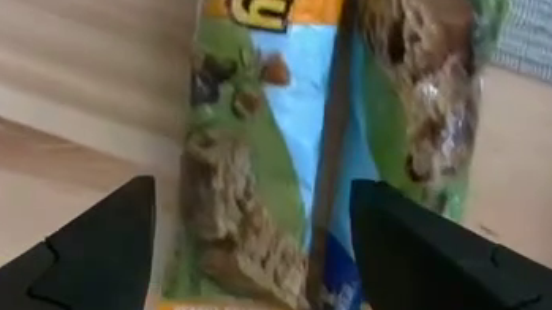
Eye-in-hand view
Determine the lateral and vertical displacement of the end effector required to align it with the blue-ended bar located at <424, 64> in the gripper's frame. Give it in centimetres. Right 3.3 centimetres / up 2.9 centimetres
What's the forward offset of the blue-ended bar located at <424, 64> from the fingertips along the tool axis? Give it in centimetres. 0.6 centimetres
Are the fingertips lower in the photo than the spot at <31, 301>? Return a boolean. False
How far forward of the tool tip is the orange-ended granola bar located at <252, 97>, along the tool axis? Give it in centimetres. 0.7 centimetres
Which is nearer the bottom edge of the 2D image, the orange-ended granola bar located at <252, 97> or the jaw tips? The jaw tips
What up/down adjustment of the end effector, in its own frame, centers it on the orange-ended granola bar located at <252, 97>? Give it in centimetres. Up 2.2 centimetres
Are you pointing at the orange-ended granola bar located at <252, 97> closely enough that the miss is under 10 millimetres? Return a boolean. False
